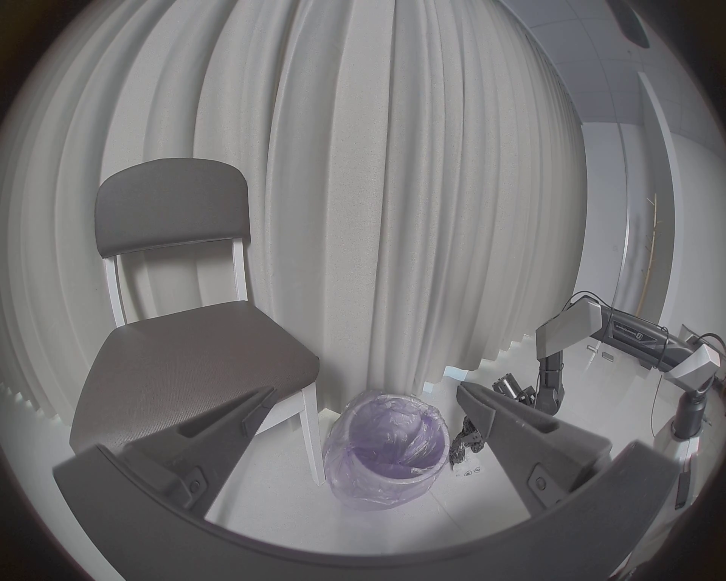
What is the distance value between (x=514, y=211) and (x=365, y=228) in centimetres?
67.3

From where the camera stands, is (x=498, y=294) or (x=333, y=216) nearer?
(x=333, y=216)

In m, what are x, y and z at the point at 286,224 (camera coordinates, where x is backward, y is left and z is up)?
(-0.372, 0.153, 0.138)

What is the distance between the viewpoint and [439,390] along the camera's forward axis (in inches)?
31.07

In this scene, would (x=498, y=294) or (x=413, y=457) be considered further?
(x=498, y=294)

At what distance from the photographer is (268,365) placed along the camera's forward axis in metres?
0.244

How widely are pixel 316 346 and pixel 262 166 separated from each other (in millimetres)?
489

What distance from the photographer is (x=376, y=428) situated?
40.8cm

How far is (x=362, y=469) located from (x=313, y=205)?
0.542 metres

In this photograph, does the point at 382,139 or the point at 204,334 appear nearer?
the point at 204,334

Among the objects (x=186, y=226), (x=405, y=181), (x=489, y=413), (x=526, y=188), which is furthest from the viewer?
(x=526, y=188)

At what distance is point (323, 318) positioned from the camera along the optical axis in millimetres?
534

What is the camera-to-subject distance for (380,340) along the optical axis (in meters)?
0.611

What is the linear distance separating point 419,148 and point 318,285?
0.438 metres

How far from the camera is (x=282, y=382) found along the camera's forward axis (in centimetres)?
22.9

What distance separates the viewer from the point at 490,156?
0.551m

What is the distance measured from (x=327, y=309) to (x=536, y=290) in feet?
4.297

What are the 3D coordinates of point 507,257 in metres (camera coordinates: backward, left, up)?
(-0.714, -0.628, 0.151)

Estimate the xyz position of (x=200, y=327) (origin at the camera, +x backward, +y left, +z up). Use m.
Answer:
(-0.311, 0.313, -0.069)

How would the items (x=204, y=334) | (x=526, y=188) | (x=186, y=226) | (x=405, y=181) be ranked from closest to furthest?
1. (x=204, y=334)
2. (x=186, y=226)
3. (x=405, y=181)
4. (x=526, y=188)

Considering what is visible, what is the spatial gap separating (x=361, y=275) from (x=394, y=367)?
340 mm

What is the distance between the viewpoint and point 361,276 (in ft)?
1.554

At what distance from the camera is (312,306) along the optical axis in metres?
0.490
